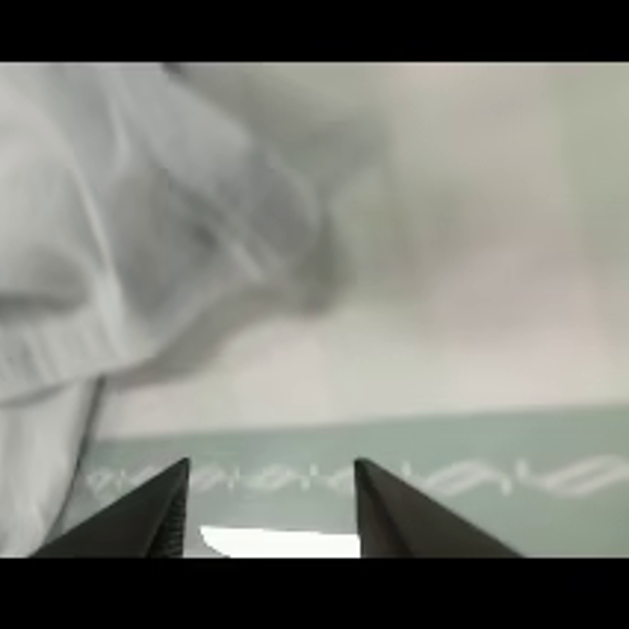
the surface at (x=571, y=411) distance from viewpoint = 18.0 cm
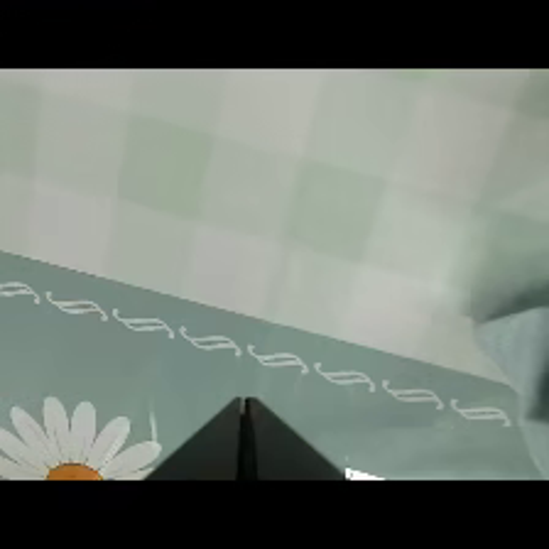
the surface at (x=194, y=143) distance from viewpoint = 26.1 cm
